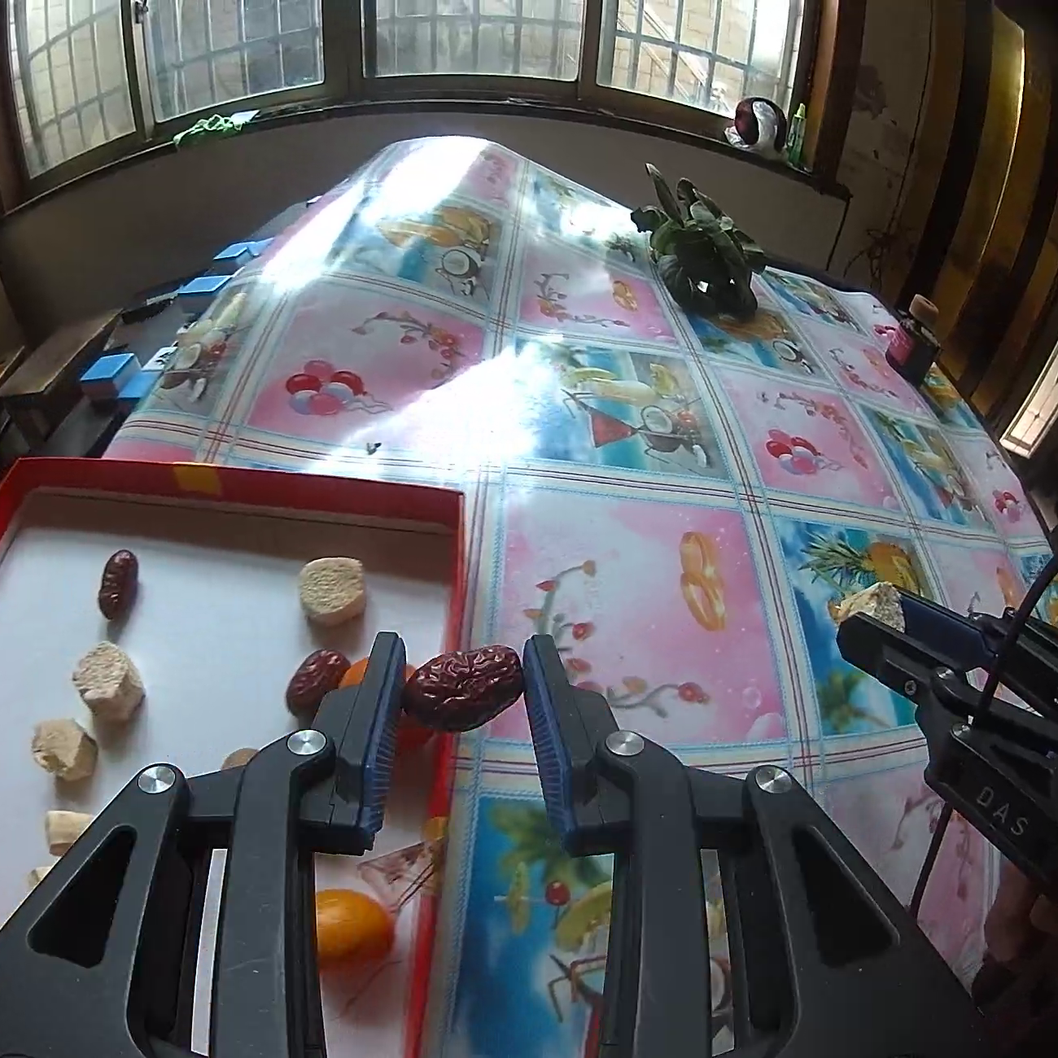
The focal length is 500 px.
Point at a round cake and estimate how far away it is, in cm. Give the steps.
Location: (332, 589)
Edge pixels: (329, 558), (335, 626)
Span in the image = √((335 − 329)² + (626 − 558)²) = 68 px
Physical span ≈ 2.7 cm
Distance from the camera = focal length × physical span / span in the image = 500 × 2.7 / 68 = 19.9 cm
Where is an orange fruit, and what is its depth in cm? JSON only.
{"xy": [349, 927], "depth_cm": 10.3}
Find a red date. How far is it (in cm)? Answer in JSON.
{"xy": [461, 688], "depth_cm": 11.5}
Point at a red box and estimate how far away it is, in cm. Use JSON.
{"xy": [459, 587], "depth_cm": 17.8}
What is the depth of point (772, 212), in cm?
95.6
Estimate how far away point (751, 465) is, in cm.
26.2
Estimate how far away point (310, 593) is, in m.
0.186
